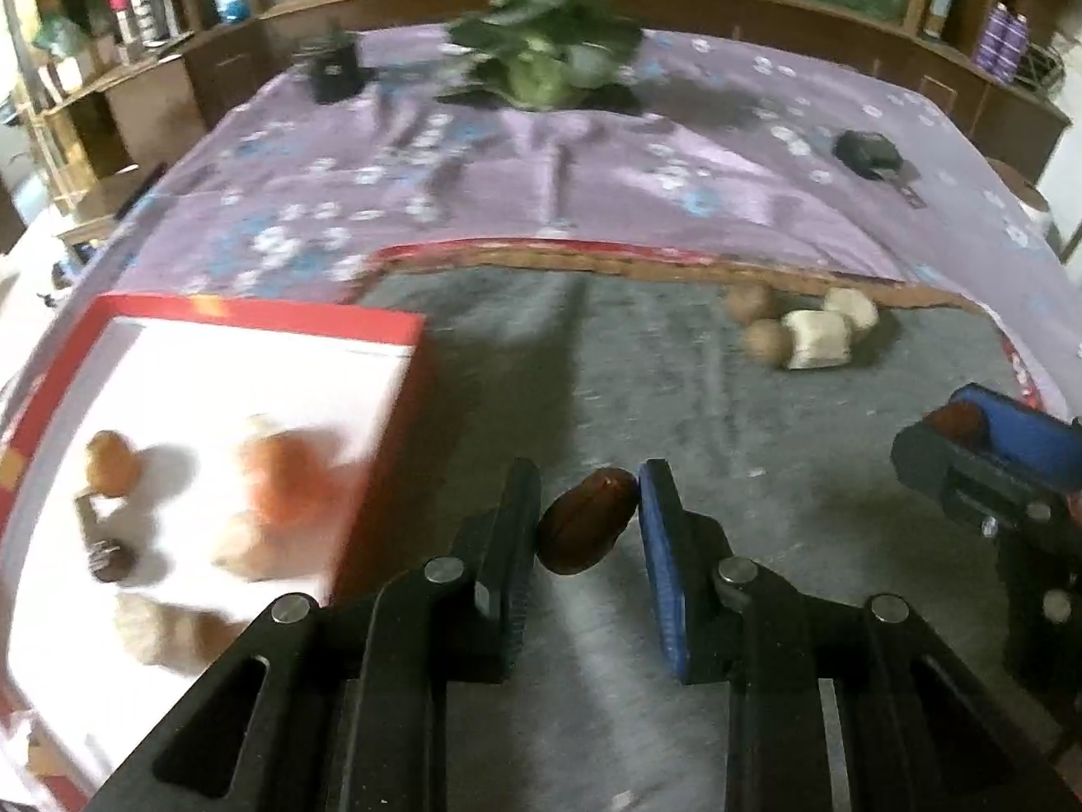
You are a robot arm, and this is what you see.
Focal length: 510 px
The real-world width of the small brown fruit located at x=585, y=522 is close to 1.7 cm.
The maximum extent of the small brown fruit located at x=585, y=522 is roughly 2.9 cm.
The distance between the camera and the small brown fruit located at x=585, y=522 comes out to 11.0 cm.
